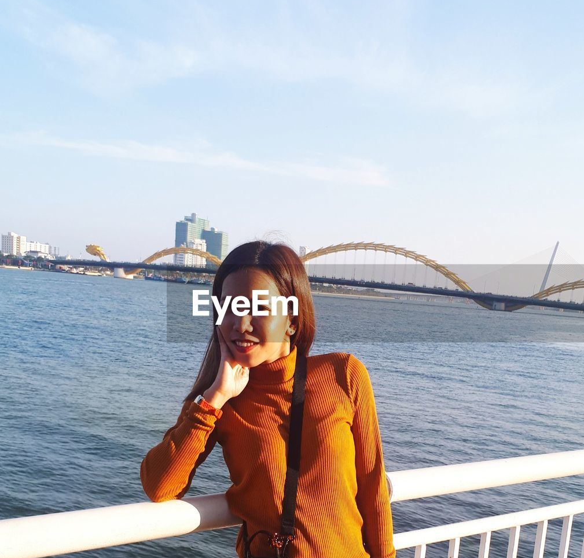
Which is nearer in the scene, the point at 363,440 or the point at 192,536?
the point at 363,440

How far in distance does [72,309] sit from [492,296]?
39213 mm

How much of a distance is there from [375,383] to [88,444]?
13.3 metres

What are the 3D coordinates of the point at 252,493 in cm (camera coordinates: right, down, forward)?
(-9, 51, 142)

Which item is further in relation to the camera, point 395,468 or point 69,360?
point 69,360

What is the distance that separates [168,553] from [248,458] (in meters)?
8.23

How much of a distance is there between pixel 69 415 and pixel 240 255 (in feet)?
54.2

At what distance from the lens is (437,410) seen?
1974cm

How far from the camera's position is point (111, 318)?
4853 centimetres

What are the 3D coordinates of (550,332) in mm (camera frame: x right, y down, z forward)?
(30517, 6390, 72913)

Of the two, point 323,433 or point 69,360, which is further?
point 69,360

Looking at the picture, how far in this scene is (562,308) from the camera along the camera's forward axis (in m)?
56.5

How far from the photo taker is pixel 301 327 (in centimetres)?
165

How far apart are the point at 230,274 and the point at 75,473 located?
11740 millimetres

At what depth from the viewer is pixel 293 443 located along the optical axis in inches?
56.5

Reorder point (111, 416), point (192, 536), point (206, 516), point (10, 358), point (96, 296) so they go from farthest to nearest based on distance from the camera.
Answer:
1. point (96, 296)
2. point (10, 358)
3. point (111, 416)
4. point (192, 536)
5. point (206, 516)

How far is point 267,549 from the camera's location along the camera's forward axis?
4.59 feet

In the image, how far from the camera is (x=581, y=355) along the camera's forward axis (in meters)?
44.9

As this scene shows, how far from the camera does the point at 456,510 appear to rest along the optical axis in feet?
35.2

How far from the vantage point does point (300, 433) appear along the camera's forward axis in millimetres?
1447

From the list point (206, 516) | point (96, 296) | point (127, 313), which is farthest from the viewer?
point (96, 296)

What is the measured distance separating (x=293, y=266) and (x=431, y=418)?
709 inches

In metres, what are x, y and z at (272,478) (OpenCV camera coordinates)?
(-0.04, 0.47, 1.42)
